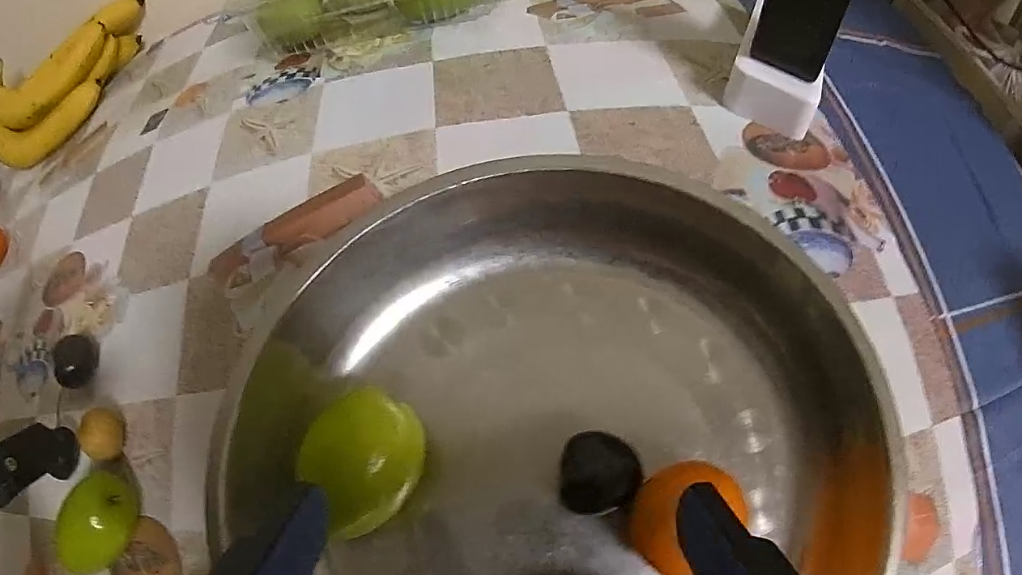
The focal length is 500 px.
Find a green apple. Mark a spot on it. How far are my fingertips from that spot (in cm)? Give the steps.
Where the fingertips would meet: at (503, 491), depth ≈ 12.9 cm
Green apple: at (364, 449), depth ≈ 14.3 cm
Forward = object depth - fingertip depth = 14.3 - 12.9 = 1.4 cm
Right of the fingertips ≈ -4.1 cm
Down from the fingertips ≈ -0.8 cm
Distance = √(forward² + right² + down²) = √(1.4² + (-4.1)² + (-0.8)²) = 4.4 cm
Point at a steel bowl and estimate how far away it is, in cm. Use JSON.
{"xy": [539, 300], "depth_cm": 18.8}
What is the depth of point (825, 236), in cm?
18.7
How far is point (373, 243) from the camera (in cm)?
17.4
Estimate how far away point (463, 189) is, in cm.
17.4
